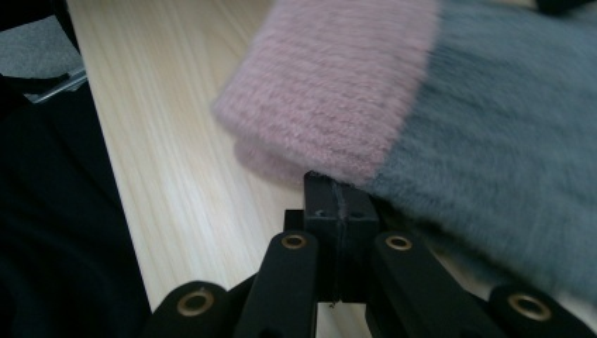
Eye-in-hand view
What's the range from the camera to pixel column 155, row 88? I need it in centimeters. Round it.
~16 centimeters.

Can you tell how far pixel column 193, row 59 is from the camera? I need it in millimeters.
~158 millimeters.

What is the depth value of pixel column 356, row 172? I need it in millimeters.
~95 millimeters.

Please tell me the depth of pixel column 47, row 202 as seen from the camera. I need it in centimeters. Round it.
~23 centimeters.

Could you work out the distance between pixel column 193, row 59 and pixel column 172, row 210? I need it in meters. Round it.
~0.08 meters.

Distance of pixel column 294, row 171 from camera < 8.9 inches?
Yes.

